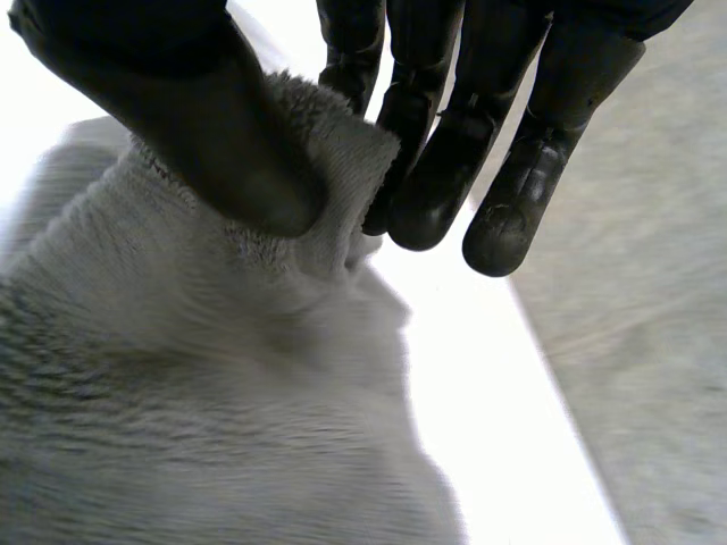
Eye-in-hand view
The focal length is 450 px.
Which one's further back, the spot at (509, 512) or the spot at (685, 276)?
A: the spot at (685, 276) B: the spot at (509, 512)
A: the spot at (685, 276)
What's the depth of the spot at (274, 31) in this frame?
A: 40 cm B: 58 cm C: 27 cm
A: 40 cm
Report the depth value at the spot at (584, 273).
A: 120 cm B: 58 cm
B: 58 cm
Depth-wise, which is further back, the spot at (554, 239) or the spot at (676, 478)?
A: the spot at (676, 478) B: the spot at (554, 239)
B: the spot at (554, 239)
